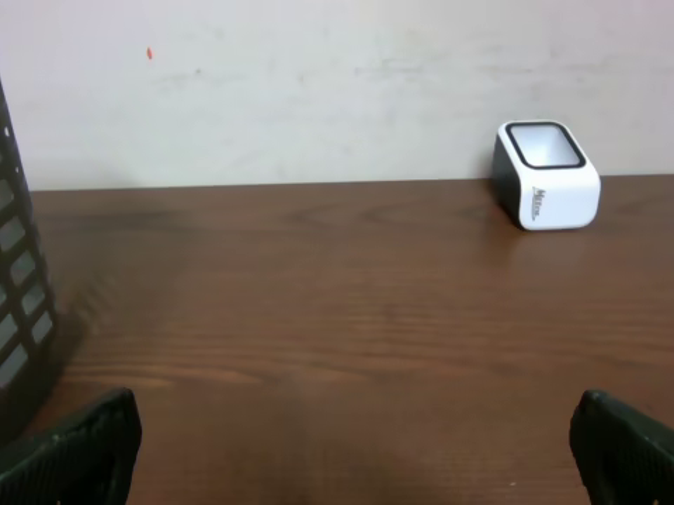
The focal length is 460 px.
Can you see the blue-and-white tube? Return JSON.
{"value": false}

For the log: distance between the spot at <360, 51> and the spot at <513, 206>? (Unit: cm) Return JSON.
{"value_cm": 25.0}

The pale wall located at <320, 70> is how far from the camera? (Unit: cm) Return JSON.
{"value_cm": 53.9}

